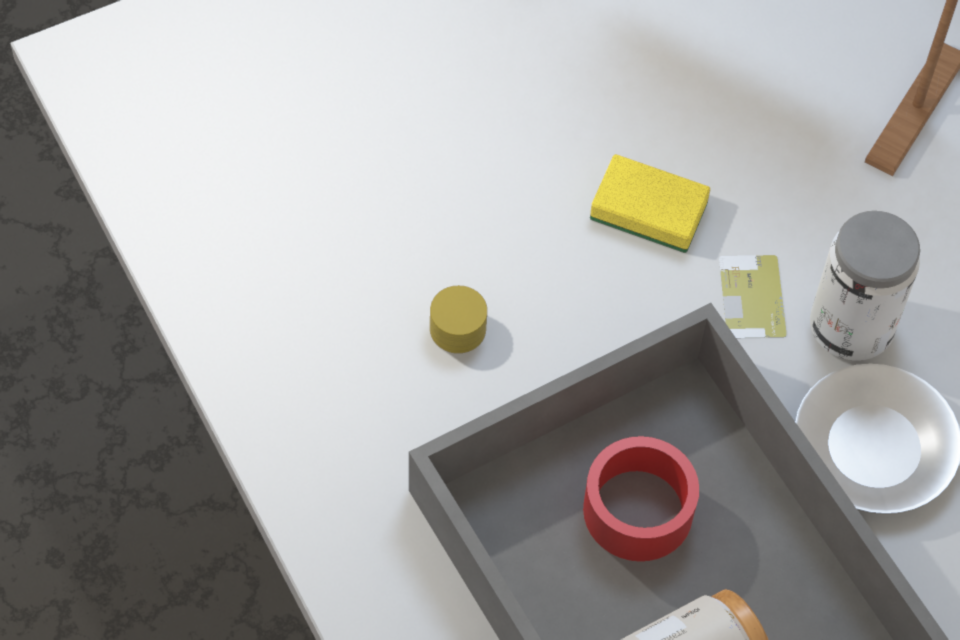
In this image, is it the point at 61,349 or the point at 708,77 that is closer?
the point at 708,77

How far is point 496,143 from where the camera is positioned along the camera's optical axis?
2.24 metres

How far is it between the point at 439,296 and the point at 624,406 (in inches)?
7.49

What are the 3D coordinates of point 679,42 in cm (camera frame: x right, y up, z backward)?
(19.3, 26.8, -230.4)

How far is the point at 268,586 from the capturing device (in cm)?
297.4

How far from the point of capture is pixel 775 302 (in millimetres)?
2163

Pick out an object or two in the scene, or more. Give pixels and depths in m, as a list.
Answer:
- plate (882,436): 2.095 m
- sponge (650,203): 2.180 m

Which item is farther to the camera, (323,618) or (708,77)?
(708,77)

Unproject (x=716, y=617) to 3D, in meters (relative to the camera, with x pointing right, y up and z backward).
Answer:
(0.190, -0.239, -1.913)

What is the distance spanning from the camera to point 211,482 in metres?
3.04

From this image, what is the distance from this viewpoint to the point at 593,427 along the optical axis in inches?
82.34

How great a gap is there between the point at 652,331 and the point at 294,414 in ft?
1.05

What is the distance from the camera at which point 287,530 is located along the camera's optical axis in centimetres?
203.7

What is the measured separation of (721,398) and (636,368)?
0.09m

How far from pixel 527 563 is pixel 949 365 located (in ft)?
1.41

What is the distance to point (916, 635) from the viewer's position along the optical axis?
195.1 centimetres

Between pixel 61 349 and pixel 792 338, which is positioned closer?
pixel 792 338

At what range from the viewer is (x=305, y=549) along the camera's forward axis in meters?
2.03
